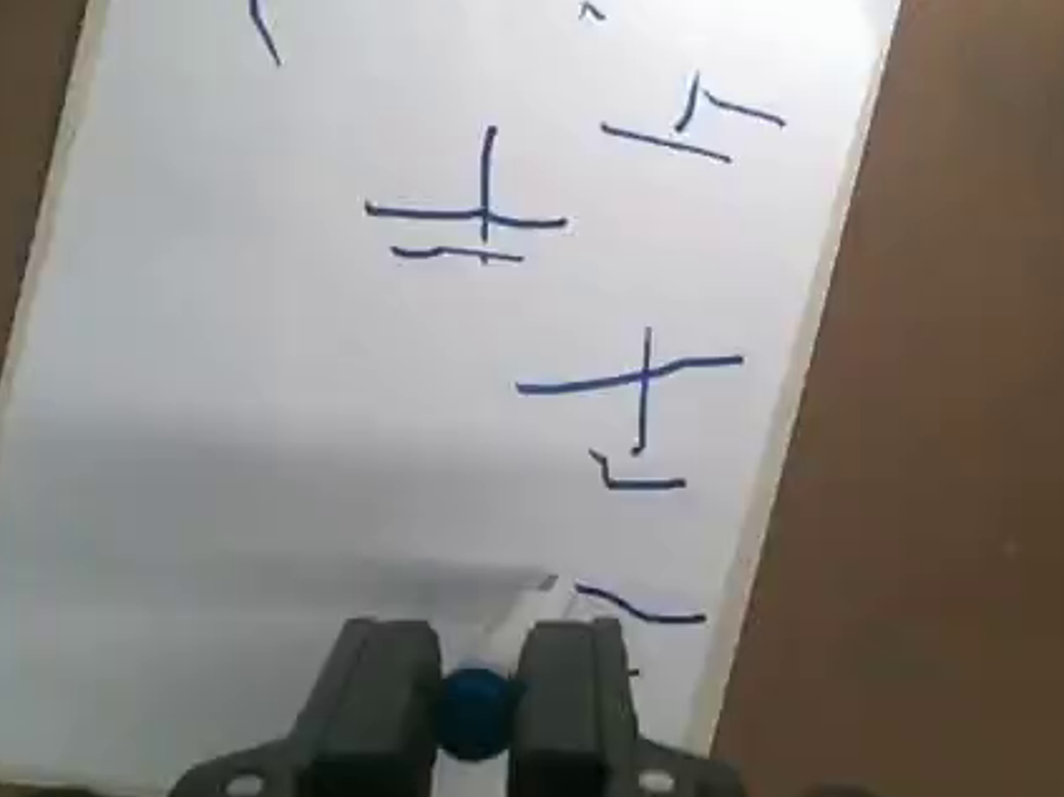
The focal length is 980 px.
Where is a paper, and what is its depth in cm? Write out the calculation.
Location: (360, 333)
Edges: (39, 224), (799, 401)
Size in the image = √((799 - 39)² + (401 - 224)²) = 780 px
Real size ≈ 22.1 cm
Depth = focal length · real size / size in the image = 980 · 22.1 / 780 = 27.8 cm
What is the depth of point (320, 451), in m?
0.271
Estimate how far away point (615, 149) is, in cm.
28.1
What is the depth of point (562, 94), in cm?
27.7
